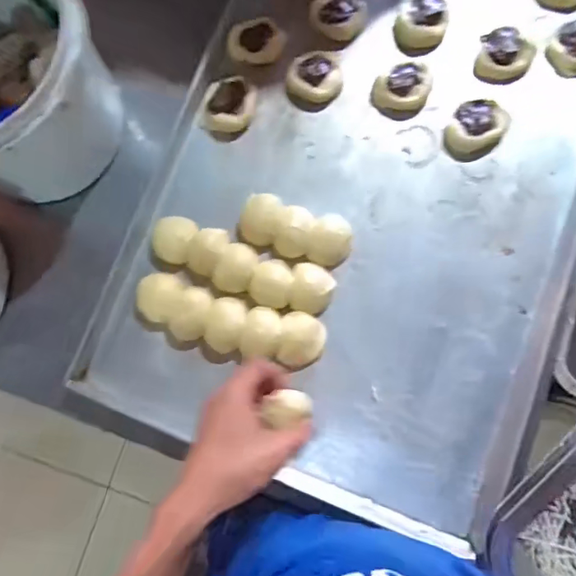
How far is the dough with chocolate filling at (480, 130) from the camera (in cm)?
53.9
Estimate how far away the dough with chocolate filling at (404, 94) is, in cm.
54.9
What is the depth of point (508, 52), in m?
0.538
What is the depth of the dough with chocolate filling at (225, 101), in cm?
56.1
